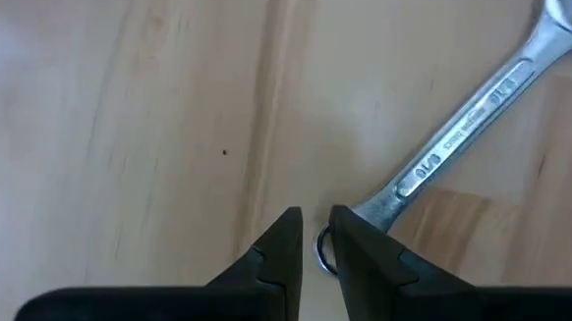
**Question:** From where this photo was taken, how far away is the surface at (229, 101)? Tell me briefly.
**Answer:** I'd say 11.0 centimetres.

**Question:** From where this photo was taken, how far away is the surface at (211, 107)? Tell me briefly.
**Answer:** I'd say 11.0 centimetres.

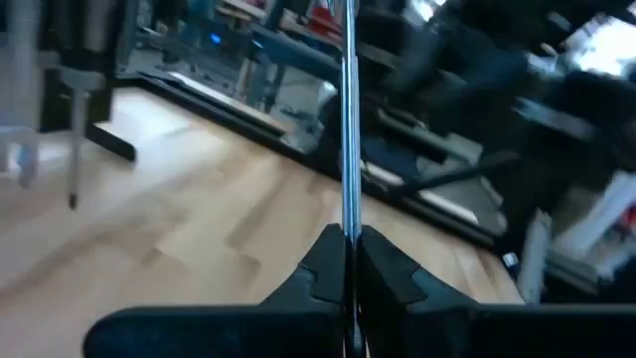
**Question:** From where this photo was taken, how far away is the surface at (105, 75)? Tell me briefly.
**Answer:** I'd say 21.8 centimetres.

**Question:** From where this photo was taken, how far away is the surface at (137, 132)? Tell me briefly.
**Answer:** I'd say 44.3 centimetres.

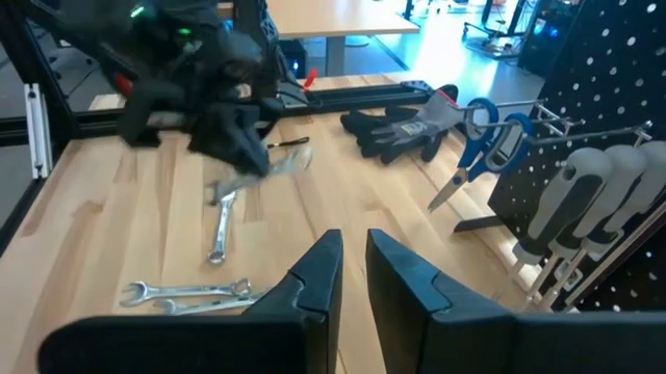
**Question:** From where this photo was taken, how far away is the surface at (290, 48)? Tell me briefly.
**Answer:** I'd say 203.6 centimetres.

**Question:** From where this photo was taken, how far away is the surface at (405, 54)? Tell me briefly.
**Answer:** I'd say 353.5 centimetres.

